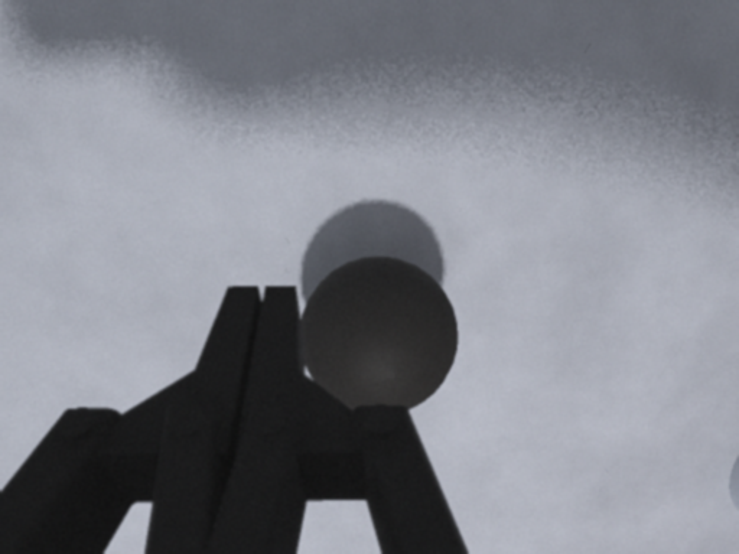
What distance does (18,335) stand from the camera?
0.823 ft

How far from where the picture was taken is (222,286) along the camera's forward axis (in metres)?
0.254

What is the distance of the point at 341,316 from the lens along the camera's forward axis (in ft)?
0.675

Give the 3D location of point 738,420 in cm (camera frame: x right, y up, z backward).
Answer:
(21.2, -8.3, -31.7)

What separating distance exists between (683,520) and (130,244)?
354 mm

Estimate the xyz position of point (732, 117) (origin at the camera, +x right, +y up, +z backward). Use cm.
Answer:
(16.7, 7.3, -25.3)

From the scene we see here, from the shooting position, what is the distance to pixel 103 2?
8.23 inches

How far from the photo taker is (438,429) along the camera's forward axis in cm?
29.5

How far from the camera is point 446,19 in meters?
0.225

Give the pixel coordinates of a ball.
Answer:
(380, 333)

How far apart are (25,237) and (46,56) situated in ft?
0.247

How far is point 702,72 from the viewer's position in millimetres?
245

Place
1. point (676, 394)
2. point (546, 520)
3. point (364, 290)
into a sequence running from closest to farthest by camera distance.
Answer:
1. point (364, 290)
2. point (676, 394)
3. point (546, 520)

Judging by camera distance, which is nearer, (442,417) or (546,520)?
(442,417)

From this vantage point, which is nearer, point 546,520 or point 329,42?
point 329,42

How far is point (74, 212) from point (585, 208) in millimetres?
229

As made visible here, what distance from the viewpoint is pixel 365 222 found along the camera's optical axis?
25.1 cm

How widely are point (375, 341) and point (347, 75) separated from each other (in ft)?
0.363
